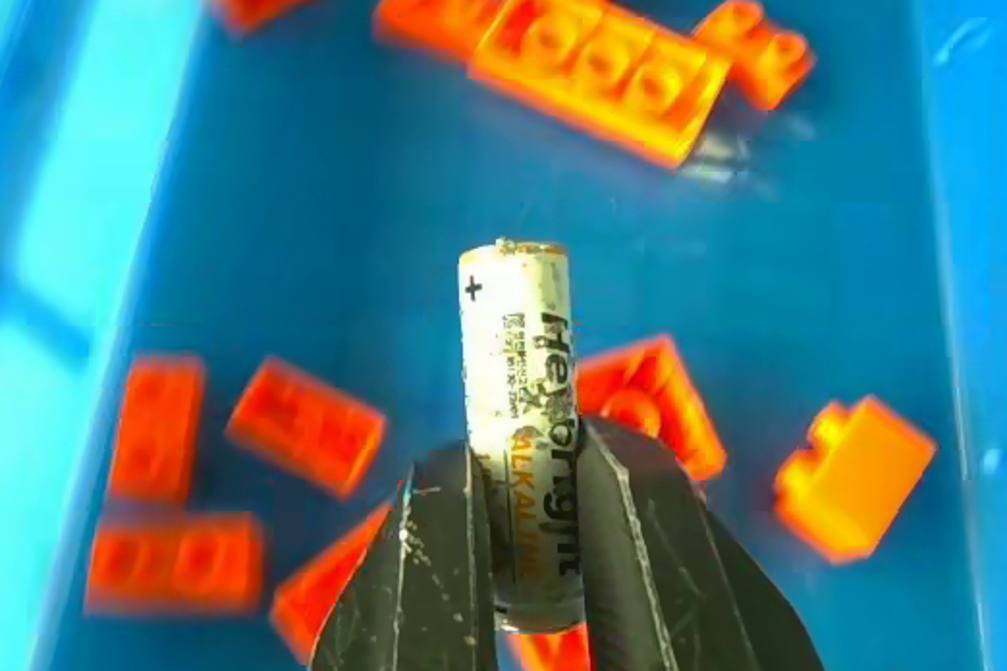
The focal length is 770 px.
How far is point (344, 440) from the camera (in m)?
0.161
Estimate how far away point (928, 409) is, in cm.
18.0
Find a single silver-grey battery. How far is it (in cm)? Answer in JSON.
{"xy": [519, 400], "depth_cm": 9.3}
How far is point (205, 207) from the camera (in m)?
0.185
